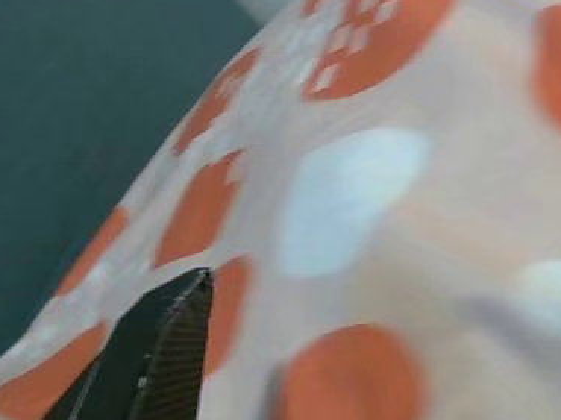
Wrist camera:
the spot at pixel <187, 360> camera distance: 3.8in
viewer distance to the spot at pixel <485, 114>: 6.2in
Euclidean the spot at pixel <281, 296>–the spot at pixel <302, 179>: 1.6in
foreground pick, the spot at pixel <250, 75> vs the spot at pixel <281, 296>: the spot at pixel <281, 296>
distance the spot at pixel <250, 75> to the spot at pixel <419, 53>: 4.6in
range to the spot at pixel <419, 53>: 7.6in
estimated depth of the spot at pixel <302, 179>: 7.2in
